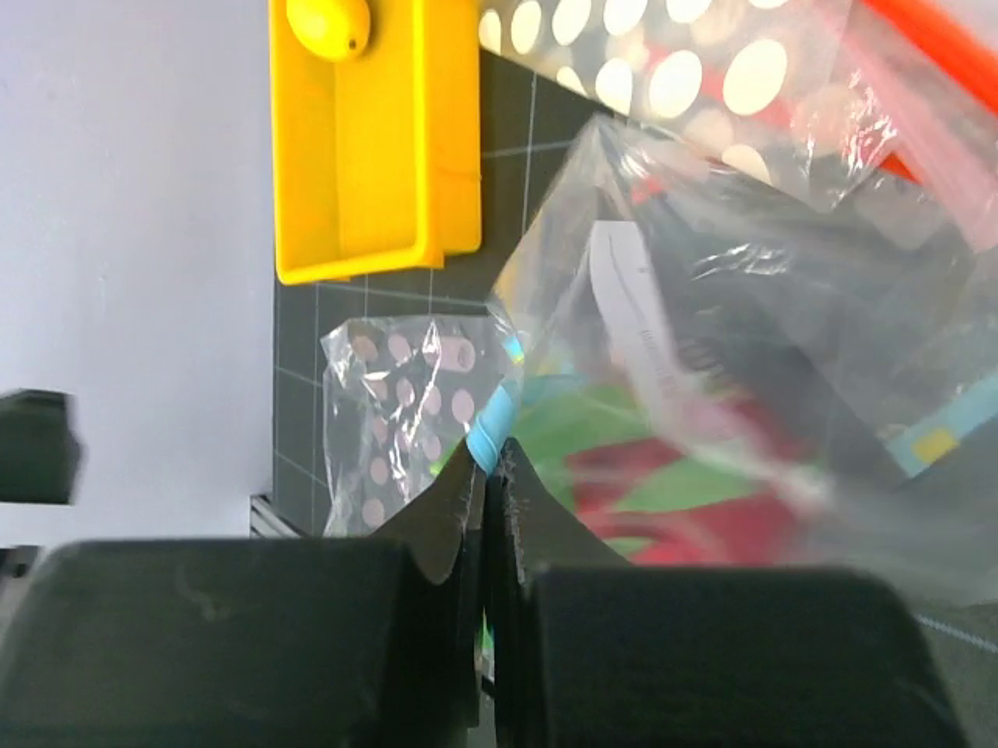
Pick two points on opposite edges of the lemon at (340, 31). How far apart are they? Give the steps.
Real size: about 6.7 cm
Edges: (293, 31), (368, 31)
Apparent size = 368 - 293 = 75 px
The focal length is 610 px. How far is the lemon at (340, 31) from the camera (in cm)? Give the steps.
Distance from the camera = focal length * real size / apparent size = 610 * 6.7 / 75 = 54.5 cm
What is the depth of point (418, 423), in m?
0.522
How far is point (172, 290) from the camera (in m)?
0.709
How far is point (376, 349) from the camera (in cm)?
55.3
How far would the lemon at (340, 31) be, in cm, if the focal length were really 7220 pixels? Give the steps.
Distance from the camera = focal length * real size / apparent size = 7220 * 6.7 / 75 = 645.0 cm
